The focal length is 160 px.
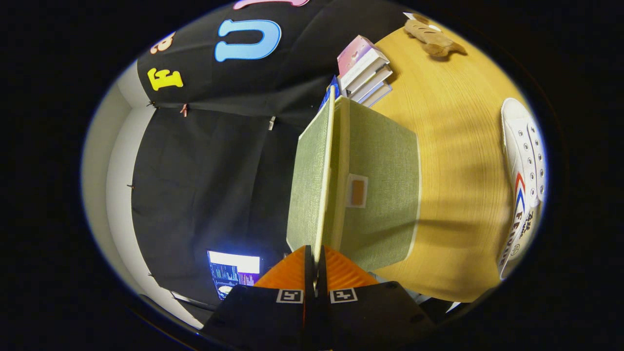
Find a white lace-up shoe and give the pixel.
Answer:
(524, 175)

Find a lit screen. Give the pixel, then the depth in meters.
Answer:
[234,271], 0.693 meters

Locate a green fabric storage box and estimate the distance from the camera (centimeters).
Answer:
(382, 190), 19.1 centimeters

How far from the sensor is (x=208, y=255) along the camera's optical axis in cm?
65.7

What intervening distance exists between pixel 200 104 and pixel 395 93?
47.57 inches

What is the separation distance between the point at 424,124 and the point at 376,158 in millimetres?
166

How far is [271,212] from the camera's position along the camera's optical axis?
97.0cm

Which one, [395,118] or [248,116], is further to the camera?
[248,116]

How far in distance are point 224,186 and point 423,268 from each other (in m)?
1.048

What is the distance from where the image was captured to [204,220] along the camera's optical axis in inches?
32.56

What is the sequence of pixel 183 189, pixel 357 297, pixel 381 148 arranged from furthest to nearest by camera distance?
pixel 183 189, pixel 381 148, pixel 357 297

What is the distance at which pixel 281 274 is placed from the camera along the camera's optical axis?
8.8 centimetres

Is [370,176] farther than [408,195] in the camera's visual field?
No

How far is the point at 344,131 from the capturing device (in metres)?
0.170

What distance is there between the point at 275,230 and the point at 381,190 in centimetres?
91.8

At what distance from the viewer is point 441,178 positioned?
0.201 metres

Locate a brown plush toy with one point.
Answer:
[434,36]

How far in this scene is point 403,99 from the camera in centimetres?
28.1

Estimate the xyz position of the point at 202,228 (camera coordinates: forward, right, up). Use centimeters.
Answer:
(81.4, -75.2, -35.1)

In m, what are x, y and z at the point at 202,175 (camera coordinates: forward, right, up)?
(0.850, -0.739, 0.049)

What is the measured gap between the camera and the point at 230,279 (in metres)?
0.673

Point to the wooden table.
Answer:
(453, 146)
